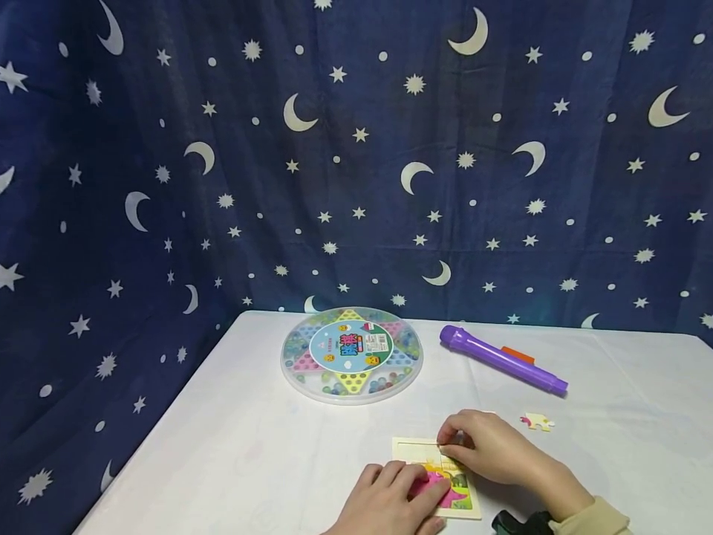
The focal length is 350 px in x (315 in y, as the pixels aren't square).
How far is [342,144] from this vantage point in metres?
0.648

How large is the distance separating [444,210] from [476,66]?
27.1cm

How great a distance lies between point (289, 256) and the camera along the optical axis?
2.610 feet

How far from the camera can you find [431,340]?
0.726m

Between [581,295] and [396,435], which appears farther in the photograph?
[581,295]

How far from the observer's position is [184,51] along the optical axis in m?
0.597

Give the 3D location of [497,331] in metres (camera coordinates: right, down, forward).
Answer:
(0.301, 0.153, 0.745)

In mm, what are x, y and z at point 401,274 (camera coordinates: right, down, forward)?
(99, 17, 768)

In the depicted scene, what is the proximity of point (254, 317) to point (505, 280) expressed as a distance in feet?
1.906

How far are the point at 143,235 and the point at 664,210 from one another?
0.915m

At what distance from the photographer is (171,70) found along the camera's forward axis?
0.586 metres

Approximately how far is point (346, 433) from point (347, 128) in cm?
57.6

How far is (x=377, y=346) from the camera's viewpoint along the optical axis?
2.296 feet

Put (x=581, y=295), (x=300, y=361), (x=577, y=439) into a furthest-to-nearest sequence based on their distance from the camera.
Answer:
(x=581, y=295)
(x=300, y=361)
(x=577, y=439)

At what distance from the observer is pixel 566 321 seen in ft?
2.536

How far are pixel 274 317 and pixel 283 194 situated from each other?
326 millimetres

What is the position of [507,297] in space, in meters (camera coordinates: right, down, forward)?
(0.331, 0.074, 0.764)

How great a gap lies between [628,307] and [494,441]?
0.539 m

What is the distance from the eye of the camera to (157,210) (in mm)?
561

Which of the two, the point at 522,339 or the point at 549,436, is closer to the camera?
the point at 549,436

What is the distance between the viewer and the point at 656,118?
0.595m

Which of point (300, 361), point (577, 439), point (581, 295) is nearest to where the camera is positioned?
point (577, 439)
